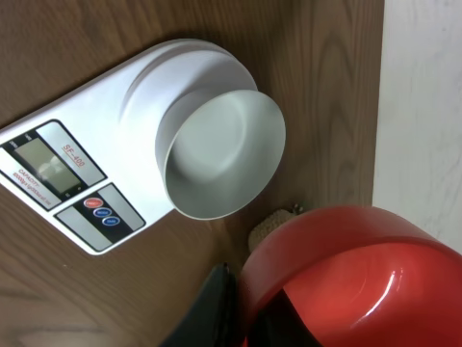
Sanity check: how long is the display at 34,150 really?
It measures roughly 4.9 cm.

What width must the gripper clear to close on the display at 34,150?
2.1 cm, roughly.

